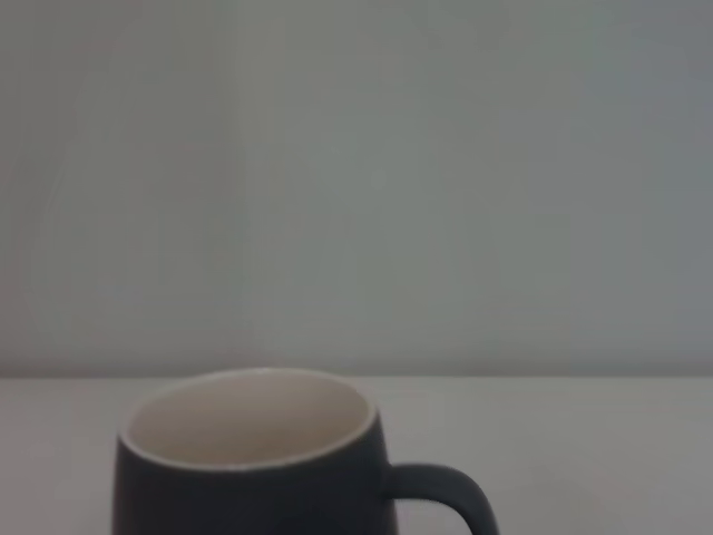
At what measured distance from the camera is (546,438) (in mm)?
406

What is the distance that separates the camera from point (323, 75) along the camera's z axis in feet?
1.450

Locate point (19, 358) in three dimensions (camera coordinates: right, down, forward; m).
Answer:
(-0.248, 0.064, 0.491)

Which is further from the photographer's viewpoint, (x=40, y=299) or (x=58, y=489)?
(x=40, y=299)

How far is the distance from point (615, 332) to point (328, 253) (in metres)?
0.214

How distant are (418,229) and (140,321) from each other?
206 mm

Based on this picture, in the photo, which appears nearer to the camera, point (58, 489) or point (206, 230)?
point (58, 489)

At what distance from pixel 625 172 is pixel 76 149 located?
14.50 inches

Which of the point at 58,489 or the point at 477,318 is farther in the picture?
the point at 477,318

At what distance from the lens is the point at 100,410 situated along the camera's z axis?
0.452 metres

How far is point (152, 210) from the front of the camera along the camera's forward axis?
45.9 centimetres

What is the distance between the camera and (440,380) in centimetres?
48.7

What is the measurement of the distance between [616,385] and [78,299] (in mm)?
382

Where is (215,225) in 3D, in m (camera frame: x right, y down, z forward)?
(-0.102, -0.030, 0.462)

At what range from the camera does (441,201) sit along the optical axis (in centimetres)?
46.3

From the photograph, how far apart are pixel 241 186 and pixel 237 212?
0.018 meters

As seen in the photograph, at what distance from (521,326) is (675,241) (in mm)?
120

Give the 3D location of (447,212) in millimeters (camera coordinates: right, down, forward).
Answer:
(57, -39, 464)

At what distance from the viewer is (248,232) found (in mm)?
463

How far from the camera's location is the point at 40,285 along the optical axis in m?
0.472

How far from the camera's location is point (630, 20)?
1.445 feet
